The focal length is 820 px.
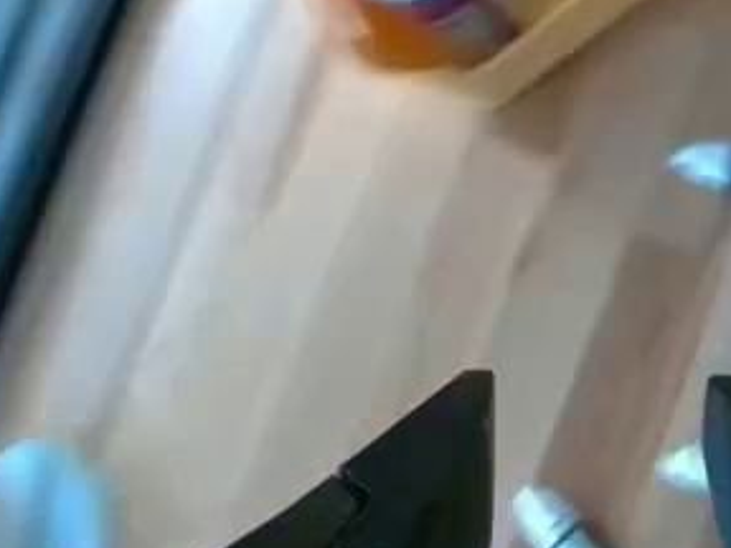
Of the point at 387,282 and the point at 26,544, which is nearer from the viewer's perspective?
the point at 387,282

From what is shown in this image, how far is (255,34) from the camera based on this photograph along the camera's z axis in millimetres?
465

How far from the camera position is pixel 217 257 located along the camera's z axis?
0.452 metres

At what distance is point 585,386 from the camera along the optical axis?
0.336m

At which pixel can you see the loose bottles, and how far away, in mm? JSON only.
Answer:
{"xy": [564, 544], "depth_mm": 313}

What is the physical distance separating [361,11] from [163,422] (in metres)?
0.237

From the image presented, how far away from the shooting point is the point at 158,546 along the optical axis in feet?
1.434

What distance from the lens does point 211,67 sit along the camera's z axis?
47.7 cm

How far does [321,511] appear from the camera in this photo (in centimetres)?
7.0

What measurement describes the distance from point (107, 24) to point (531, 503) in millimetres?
367

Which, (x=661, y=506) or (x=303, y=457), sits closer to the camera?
(x=661, y=506)

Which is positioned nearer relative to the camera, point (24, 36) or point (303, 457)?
point (303, 457)

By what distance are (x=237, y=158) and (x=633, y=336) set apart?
0.766 ft

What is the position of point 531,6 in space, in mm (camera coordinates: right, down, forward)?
(77, -125, 374)

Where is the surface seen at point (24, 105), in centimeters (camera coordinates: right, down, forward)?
(-19.1, -9.7, 52.3)

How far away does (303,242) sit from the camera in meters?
0.424

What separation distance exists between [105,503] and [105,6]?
0.907 feet

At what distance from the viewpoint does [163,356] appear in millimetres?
458
